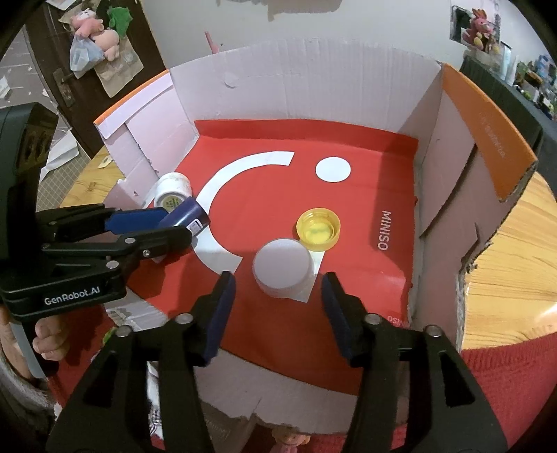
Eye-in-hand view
Q: If the image were wrongly displayed as its mirror image, which way would one look from the bottle @ (x=188, y=214) to find the liner, left or right?
A: Left
Q: A scanner reads this picture one horizontal line at a time, beginning with the top line. Which of the liner or the white cap @ (x=283, y=267) does it reach first?
A: The liner
Q: For an arm entering from the right edge of the camera's view, which of the white cap @ (x=283, y=267) or the jar is first in line?
A: The white cap
Q: If the photo were read like a map with north at the top, which of the white cap @ (x=283, y=267) or the jar would be further north?
A: The jar
Q: Which side edge of the image is the liner not nearer to than the bottle @ (x=188, y=214), right or left?
A: Left
Q: Suppose the picture is reflected across a vertical line. Would the white cap @ (x=283, y=267) then sit to the right or left of the jar?
A: Left
